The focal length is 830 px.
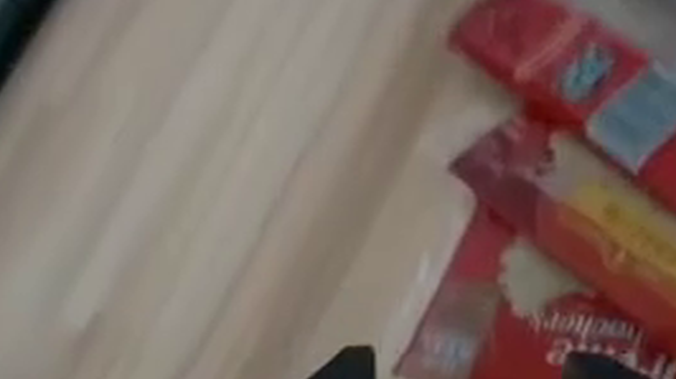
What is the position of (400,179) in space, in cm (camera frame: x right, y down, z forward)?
(2.8, -0.4, 36.4)

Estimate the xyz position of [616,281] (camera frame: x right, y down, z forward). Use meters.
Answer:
(0.096, 0.031, 0.275)

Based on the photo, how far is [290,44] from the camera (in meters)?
0.43

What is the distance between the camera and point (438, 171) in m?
0.36

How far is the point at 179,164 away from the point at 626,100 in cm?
22.0

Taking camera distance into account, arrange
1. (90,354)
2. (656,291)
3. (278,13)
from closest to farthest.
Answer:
(656,291)
(90,354)
(278,13)

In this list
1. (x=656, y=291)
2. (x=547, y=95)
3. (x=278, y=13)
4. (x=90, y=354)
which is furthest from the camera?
(x=278, y=13)

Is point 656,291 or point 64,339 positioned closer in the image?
point 656,291

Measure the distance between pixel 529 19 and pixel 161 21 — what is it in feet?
0.73

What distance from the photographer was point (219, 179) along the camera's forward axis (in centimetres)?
40.5

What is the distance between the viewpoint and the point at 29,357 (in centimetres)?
39.9

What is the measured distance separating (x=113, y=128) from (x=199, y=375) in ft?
0.52

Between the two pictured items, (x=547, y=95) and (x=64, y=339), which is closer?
(x=547, y=95)

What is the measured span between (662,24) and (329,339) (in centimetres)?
18.5

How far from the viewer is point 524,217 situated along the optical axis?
30.1 centimetres

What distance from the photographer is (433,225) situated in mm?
346

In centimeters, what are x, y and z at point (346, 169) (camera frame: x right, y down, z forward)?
(0.5, -0.9, 37.8)

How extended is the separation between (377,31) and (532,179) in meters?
0.14

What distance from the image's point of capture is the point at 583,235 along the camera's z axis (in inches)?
11.33

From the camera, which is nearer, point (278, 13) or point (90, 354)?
point (90, 354)

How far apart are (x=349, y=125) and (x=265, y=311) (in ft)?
0.31

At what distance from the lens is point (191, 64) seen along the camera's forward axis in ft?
1.48

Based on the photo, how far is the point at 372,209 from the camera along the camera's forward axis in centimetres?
36.2
